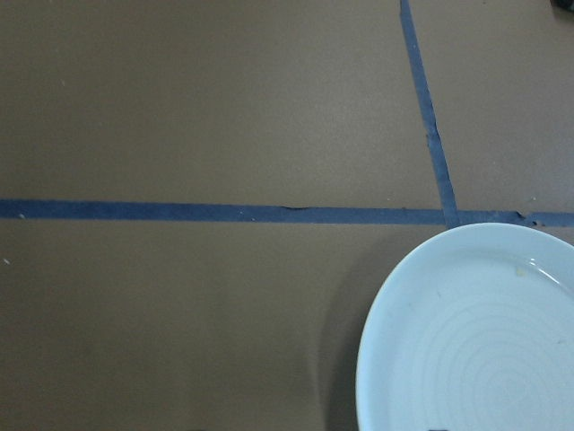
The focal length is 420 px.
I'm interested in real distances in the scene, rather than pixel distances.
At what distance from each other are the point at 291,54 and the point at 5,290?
0.209 m

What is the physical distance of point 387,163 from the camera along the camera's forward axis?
0.259 metres

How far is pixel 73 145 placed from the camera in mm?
221

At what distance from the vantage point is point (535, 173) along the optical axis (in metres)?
0.281

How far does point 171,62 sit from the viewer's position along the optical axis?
0.825 ft

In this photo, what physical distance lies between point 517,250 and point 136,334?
0.704ft

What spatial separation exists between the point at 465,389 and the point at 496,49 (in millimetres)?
246

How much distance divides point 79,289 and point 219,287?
65mm

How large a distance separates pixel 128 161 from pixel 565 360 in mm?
265

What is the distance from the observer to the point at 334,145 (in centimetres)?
25.5

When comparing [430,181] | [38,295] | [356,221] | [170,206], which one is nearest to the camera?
[38,295]

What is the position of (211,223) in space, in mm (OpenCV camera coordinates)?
(-40, 3, 220)

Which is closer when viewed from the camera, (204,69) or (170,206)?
(170,206)

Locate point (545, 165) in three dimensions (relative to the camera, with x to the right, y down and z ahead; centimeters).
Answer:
(17.7, -3.6, 28.5)

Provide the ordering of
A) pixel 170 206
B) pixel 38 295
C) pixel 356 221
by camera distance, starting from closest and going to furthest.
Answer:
pixel 38 295 < pixel 170 206 < pixel 356 221

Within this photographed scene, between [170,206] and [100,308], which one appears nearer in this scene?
[100,308]

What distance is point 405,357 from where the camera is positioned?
0.702 ft

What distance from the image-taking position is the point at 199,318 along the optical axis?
0.202 metres

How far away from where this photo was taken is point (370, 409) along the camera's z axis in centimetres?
19.6

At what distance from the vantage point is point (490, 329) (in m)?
0.229

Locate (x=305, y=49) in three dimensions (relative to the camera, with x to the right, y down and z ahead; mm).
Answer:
(12, -111, 276)

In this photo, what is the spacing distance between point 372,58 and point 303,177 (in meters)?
0.107
